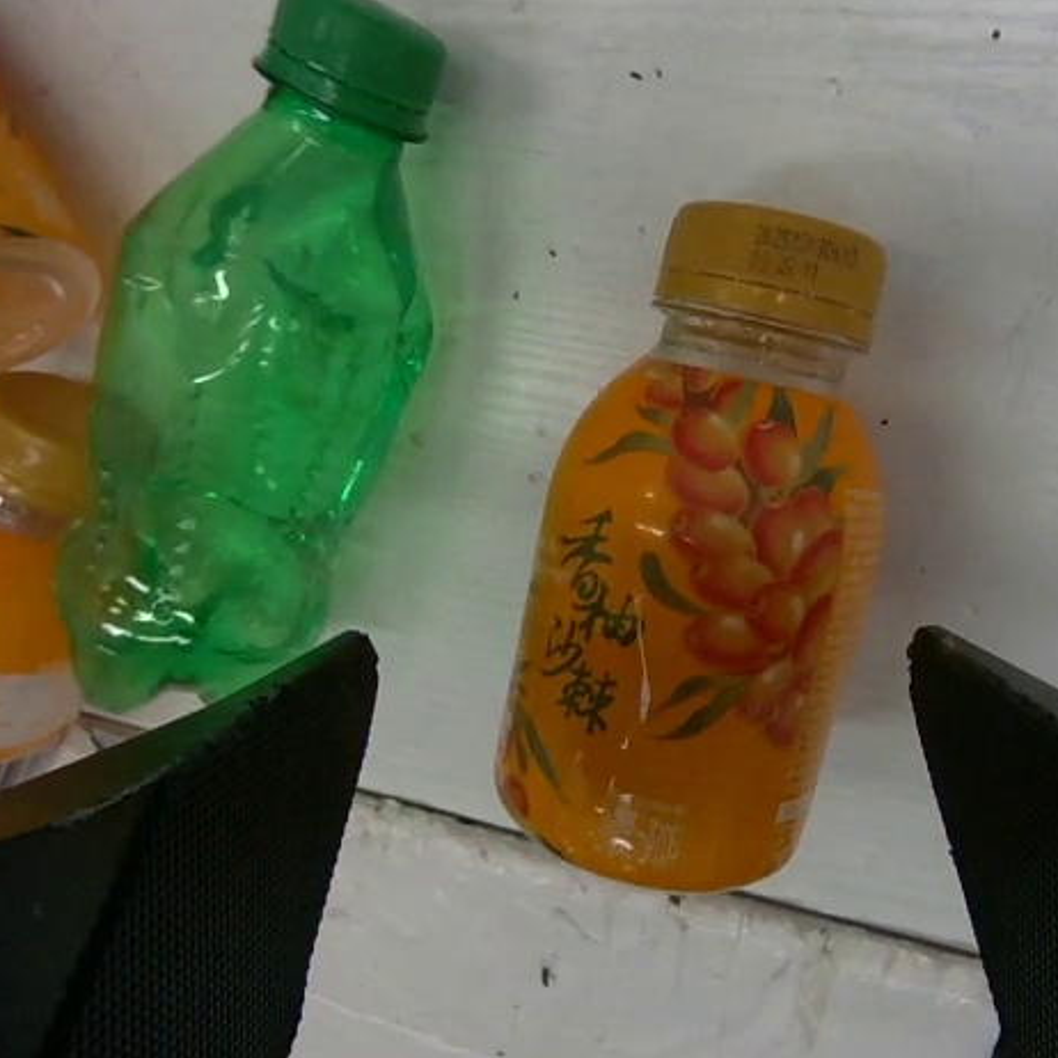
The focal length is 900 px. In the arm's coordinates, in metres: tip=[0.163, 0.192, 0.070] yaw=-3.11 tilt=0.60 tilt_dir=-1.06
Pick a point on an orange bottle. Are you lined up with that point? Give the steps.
Orange bottle: pixel (692, 582)
Spot straight below the gripper: (644, 633)
Error right in the picture ≈ 0.008 m
Error up in the picture ≈ 0.011 m
Picture right, in the arm's axes = (cos(yaw), sin(yaw)) = (cos(-3.11), sin(-3.11)) = (-1.000, -0.032)
Picture up, in the arm's axes = (-sin(yaw), cos(yaw)) = (0.032, -1.000)
Move = error right · picture right + error up · picture up = 0.008 · (-1.000, -0.032) + 0.011 · (0.032, -1.000) = (-0.008, -0.011) m
Target = tip + move = (0.163, 0.192) + (-0.008, -0.011) = (0.155, 0.181) m
Distance to move = √((-0.008)² + (-0.011)²) = 0.014 m
Lined up (within 0.02 m)? 0.014 < 0.02, so yes
